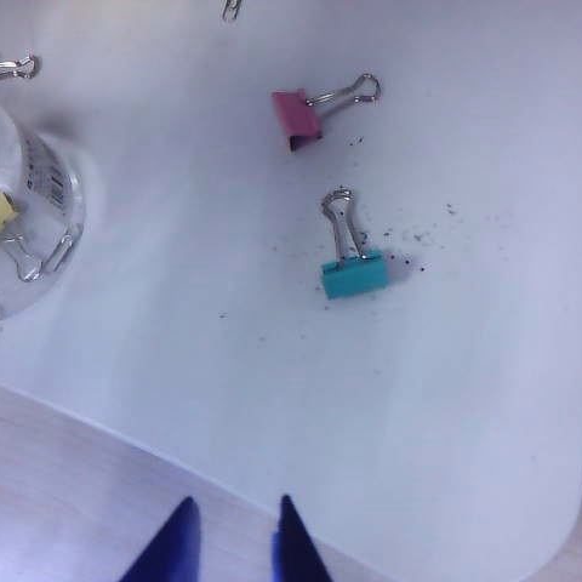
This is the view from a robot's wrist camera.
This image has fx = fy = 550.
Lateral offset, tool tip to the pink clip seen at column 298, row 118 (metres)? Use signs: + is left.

-0.007

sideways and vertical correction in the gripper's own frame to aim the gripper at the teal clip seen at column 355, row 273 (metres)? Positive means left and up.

-0.031, -0.029

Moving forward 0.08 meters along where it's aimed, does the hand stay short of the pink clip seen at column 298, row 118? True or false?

True.

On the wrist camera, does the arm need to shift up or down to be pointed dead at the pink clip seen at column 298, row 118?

up

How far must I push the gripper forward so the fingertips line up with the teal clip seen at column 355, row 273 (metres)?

0.131

